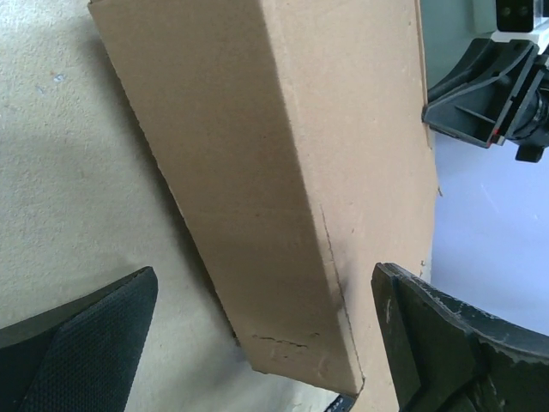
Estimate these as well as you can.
Depth reading at point <181, 108>, in cm?
12.0 cm.

Let me know whether point <380, 366> is farther from the camera than 10 cm. Return a boolean.
True

Please tell me the depth of point <401, 297> as seen from the camera. (in cm)
11.5 cm.

Work out how far point <275, 105> is from the camera's viewpoint. (in cm)
10.6 cm.

